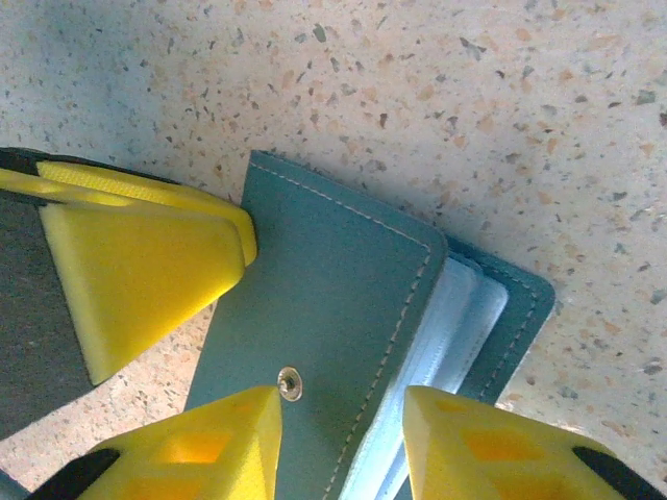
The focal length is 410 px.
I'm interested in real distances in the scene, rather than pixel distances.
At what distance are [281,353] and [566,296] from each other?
72 mm

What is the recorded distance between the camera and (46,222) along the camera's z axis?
6.9cm

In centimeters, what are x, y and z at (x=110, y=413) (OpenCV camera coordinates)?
(-10.3, 7.3, 18.5)

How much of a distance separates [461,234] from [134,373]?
14.6cm

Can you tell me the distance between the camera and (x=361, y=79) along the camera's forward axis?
10.6 centimetres

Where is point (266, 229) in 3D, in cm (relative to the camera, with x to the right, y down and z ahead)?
(-1.9, -0.7, 11.4)

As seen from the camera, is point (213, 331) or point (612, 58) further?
point (213, 331)

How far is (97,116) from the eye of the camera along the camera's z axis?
15.1 centimetres

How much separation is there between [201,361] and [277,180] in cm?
6.5

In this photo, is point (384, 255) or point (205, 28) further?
point (205, 28)

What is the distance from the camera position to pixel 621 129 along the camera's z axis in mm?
85

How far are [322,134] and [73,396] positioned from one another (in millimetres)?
85

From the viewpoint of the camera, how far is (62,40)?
15.2 centimetres

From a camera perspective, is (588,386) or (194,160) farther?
(194,160)

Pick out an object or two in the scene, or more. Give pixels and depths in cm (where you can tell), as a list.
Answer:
- snap (290, 382): 10.8 cm
- clear sleeves (448, 324)
- holder (324, 293): 10.1 cm

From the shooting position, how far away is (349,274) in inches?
3.78

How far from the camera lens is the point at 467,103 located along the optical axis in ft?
0.316

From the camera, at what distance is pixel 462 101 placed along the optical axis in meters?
0.097
